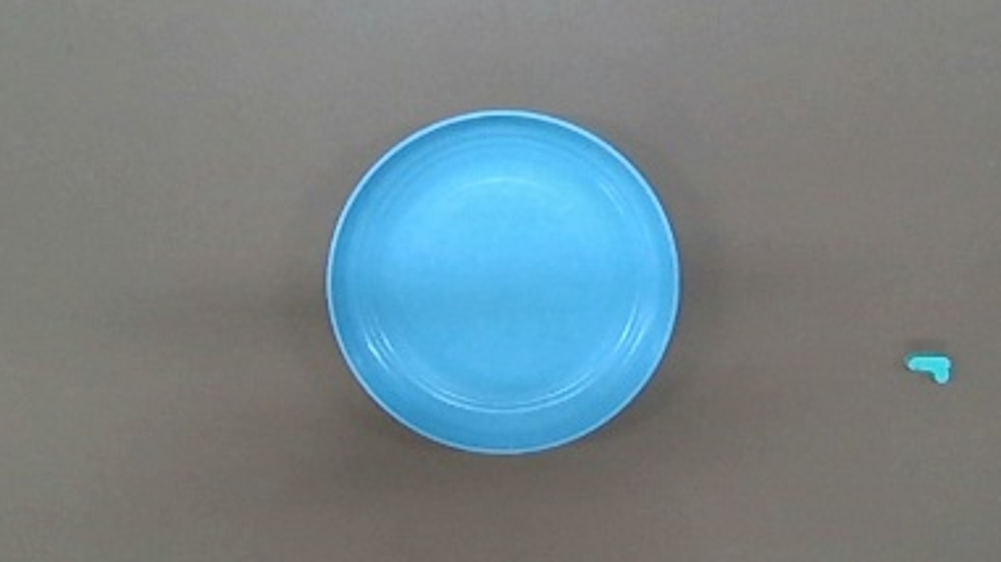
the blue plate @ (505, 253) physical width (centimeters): 19.7
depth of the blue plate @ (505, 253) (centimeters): 58.8
